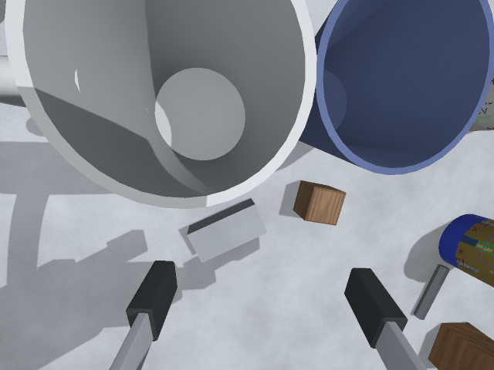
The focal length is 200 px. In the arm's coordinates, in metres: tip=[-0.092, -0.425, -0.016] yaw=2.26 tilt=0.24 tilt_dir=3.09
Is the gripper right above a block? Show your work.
Block: pixel (226, 230)
Where the gripper would land: (245, 232)
Gap right in the picture ≈ -0.014 m
Gap up in the picture ≈ 0.003 m
Picture right, in the arm's axes = (cos(yaw), sin(yaw)) = (cos(2.26), sin(2.26)) = (-0.636, 0.772)
Picture up, in the arm's axes = (-sin(yaw), cos(yaw)) = (-0.772, -0.636)
Move = gap right * picture right + gap up * picture up = -0.014 * (-0.636, 0.772) + 0.003 * (-0.772, -0.636) = (0.007, -0.013) m
Goal = tip + move = (-0.092, -0.425) + (0.007, -0.013) = (-0.085, -0.438) m
Distance to move = sqrt(0.007^2 + (-0.013)^2) = 0.015 m
Lined up (within 0.02 m)? 0.015 < 0.02, so yes
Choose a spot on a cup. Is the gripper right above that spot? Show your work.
Cup: pixel (399, 80)
Where the gripper would land: (245, 232)
Gap right in the picture ≈ 0.080 m
Gap up in the picture ≈ 0.103 m
Picture right, in the arm's axes = (cos(yaw), sin(yaw)) = (cos(2.26), sin(2.26)) = (-0.636, 0.772)
Picture up, in the arm's axes = (-sin(yaw), cos(yaw)) = (-0.772, -0.636)
Move = gap right * picture right + gap up * picture up = 0.080 * (-0.636, 0.772) + 0.103 * (-0.772, -0.636) = (-0.130, -0.004) m
Goal = tip + move = (-0.092, -0.425) + (-0.130, -0.004) = (-0.222, -0.429) m
Distance to move = sqrt((-0.130)^2 + (-0.004)^2) = 0.130 m
Lined up (within 0.02 m)? 0.130 >= 0.02, so no
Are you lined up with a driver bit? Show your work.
Driver bit: pixel (431, 291)
Where the gripper would land: (245, 232)
Gap right in the picture ≈ 0.196 m
Gap up in the picture ≈ -0.078 m
Picture right, in the arm's axes = (cos(yaw), sin(yaw)) = (cos(2.26), sin(2.26)) = (-0.636, 0.772)
Picture up, in the arm's axes = (-sin(yaw), cos(yaw)) = (-0.772, -0.636)
Move = gap right * picture right + gap up * picture up = 0.196 * (-0.636, 0.772) + (-0.078) * (-0.772, -0.636) = (-0.064, 0.201) m
Goal = tip + move = (-0.092, -0.425) + (-0.064, 0.201) = (-0.156, -0.224) m
Distance to move = sqrt((-0.064)^2 + 0.201^2) = 0.211 m
Lined up (within 0.02 m)? 0.211 >= 0.02, so no
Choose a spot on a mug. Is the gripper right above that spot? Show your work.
Mug: pixel (164, 90)
Where the gripper would land: (245, 232)
Gap right in the picture ≈ -0.055 m
Gap up in the picture ≈ 0.095 m
Picture right, in the arm's axes = (cos(yaw), sin(yaw)) = (cos(2.26), sin(2.26)) = (-0.636, 0.772)
Picture up, in the arm's axes = (-sin(yaw), cos(yaw)) = (-0.772, -0.636)
Move = gap right * picture right + gap up * picture up = -0.055 * (-0.636, 0.772) + 0.095 * (-0.772, -0.636) = (-0.038, -0.103) m
Goal = tip + move = (-0.092, -0.425) + (-0.038, -0.103) = (-0.130, -0.528) m
Distance to move = sqrt((-0.038)^2 + (-0.103)^2) = 0.110 m
Lined up (within 0.02 m)? 0.110 >= 0.02, so no
